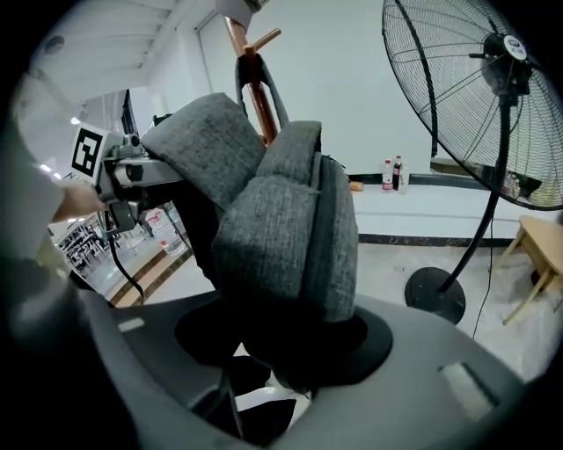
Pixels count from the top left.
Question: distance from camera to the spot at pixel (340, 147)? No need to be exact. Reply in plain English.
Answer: The depth of the spot at pixel (340, 147) is 0.86 meters.

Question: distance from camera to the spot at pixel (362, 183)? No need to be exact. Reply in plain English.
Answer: The depth of the spot at pixel (362, 183) is 0.97 meters.

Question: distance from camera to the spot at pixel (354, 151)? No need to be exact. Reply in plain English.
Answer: The depth of the spot at pixel (354, 151) is 0.84 meters.

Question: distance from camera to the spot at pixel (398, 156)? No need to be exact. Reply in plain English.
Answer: The depth of the spot at pixel (398, 156) is 0.69 meters.

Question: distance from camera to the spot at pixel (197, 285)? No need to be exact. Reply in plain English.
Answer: The depth of the spot at pixel (197, 285) is 1.01 meters.

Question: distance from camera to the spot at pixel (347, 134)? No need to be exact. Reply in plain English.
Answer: The depth of the spot at pixel (347, 134) is 0.79 meters.

